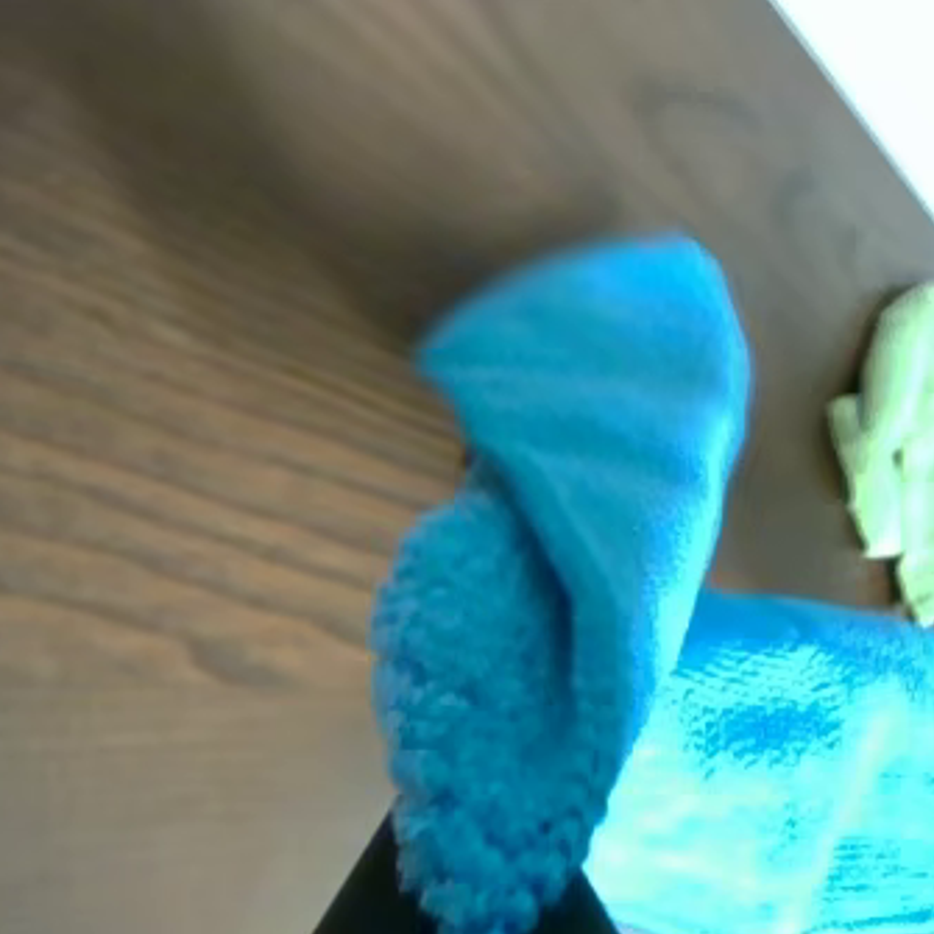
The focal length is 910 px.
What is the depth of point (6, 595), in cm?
20.7
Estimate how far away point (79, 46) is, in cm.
20.9
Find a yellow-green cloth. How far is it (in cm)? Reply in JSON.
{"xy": [890, 422], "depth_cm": 55.8}
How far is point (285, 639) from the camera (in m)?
0.27
